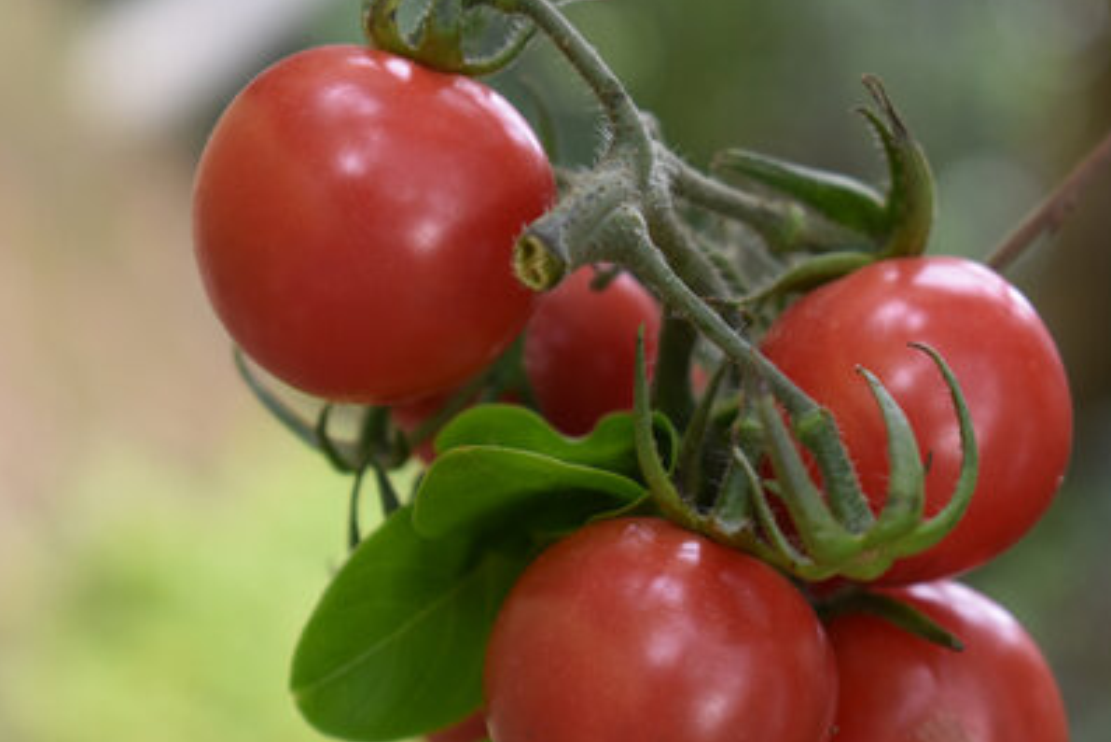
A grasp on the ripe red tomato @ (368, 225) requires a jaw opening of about 3 centimeters.
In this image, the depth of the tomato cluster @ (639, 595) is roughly 19 centimeters.
